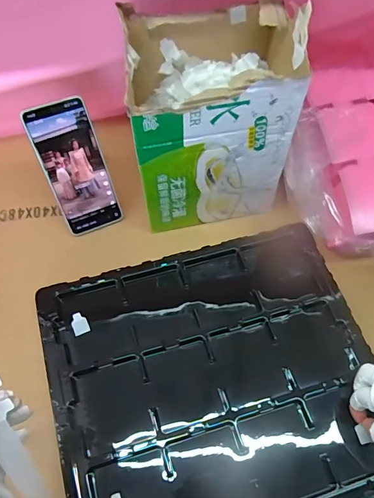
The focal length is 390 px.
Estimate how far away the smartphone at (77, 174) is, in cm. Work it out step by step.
Edge pixels: (48, 103), (96, 230)
Real size parallel to the image plane ≈ 17.8 cm
Apparent size = √((96 − 48)² + (230 − 103)²) = 136 px
Depth = focal length × real size ÷ apparent size = 390 × 17.8 ÷ 136 = 51.0 cm
